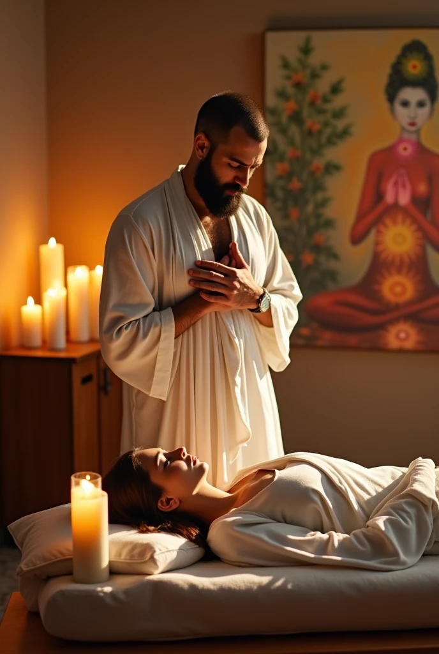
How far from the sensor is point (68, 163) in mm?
3574

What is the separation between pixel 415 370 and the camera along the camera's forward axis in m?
3.47

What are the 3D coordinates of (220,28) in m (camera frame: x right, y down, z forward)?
(0.00, -1.28, 3.38)

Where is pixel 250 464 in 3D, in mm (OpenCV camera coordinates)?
(90, 401, 2307)

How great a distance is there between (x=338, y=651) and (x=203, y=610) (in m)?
0.26

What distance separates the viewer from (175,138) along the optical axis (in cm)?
348

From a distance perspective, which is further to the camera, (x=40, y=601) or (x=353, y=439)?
(x=353, y=439)

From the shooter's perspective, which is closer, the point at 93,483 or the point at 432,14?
the point at 93,483

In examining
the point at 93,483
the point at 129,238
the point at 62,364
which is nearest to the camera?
the point at 93,483

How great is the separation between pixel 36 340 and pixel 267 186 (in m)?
1.18

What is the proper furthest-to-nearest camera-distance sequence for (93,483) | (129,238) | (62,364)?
(62,364) → (129,238) → (93,483)

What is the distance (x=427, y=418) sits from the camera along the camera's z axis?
350cm

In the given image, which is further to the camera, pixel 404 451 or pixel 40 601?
pixel 404 451

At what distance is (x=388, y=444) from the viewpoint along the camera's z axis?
3545 mm

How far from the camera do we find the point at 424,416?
350cm

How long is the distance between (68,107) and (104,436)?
147 cm

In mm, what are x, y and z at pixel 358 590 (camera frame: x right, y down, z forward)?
(263, 499, 1498)

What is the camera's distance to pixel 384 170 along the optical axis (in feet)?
11.0

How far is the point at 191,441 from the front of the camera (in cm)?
221

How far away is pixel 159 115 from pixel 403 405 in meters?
1.68

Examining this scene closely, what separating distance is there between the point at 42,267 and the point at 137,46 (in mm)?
1046

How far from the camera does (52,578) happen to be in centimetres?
157

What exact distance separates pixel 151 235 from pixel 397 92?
1.61 m
